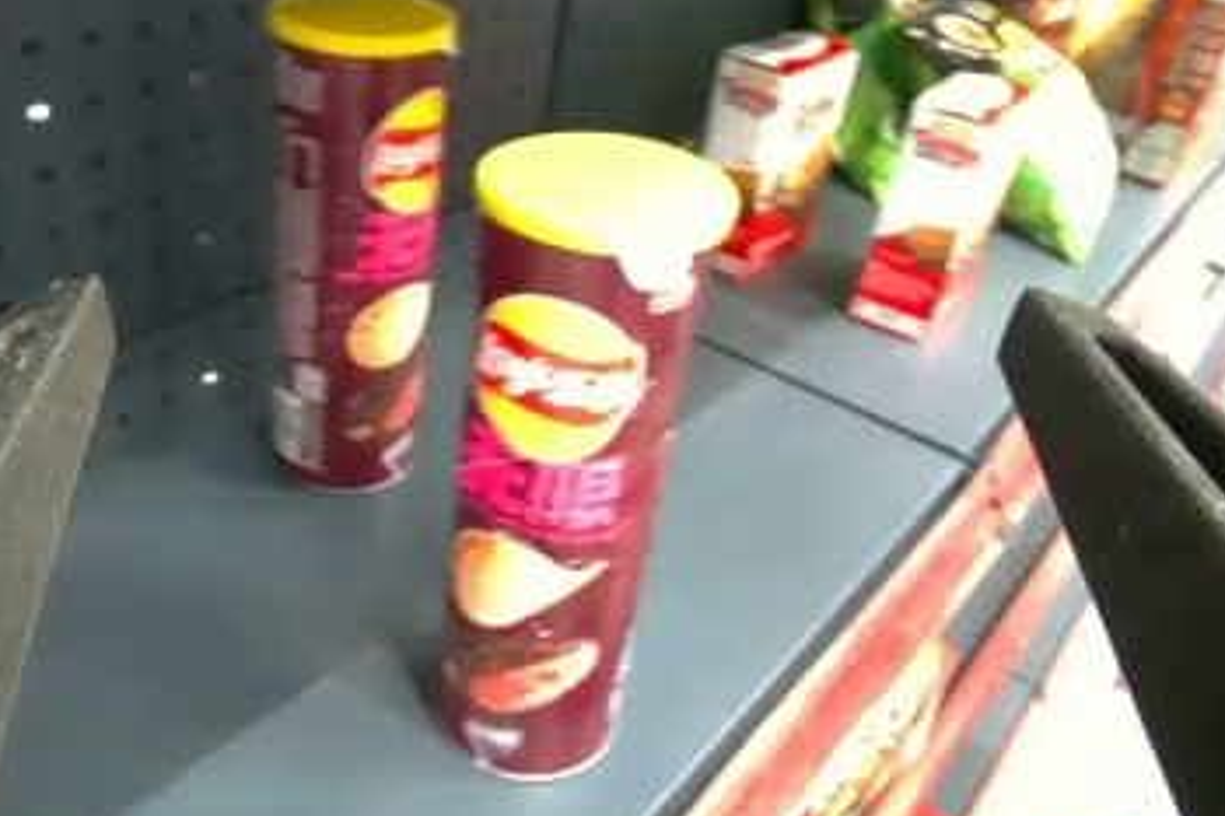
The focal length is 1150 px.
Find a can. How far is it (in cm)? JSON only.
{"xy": [603, 208], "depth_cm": 32.1}
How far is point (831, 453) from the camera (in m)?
0.595
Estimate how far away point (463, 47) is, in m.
0.656
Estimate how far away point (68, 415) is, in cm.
11.1
